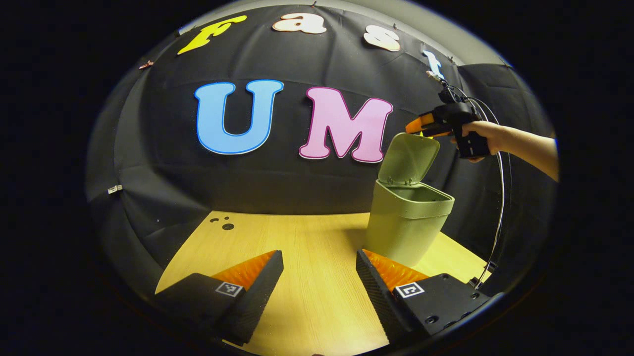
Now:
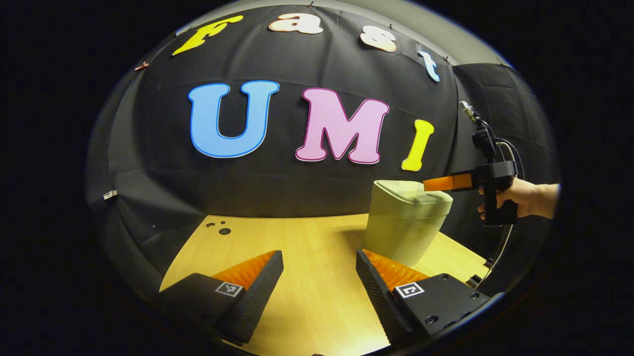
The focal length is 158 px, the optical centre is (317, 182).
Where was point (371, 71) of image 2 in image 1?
[374, 71]
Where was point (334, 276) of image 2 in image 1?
[333, 274]
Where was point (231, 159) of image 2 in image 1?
[235, 156]
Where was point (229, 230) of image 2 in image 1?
[232, 226]
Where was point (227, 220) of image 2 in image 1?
[230, 216]
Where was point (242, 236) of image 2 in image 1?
[245, 232]
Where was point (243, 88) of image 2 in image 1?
[249, 87]
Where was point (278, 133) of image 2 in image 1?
[281, 131]
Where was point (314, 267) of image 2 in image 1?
[314, 264]
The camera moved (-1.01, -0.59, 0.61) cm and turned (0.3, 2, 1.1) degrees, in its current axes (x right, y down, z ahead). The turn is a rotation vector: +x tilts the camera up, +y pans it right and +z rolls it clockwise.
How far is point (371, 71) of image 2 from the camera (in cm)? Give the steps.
Same point in image 1: (374, 71)
Lens distortion: too large to triangulate
Estimated depth ≈ 48.7 cm
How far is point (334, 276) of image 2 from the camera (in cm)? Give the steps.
Same point in image 1: (333, 274)
Lens distortion: too large to triangulate
Estimated depth ≈ 38.5 cm
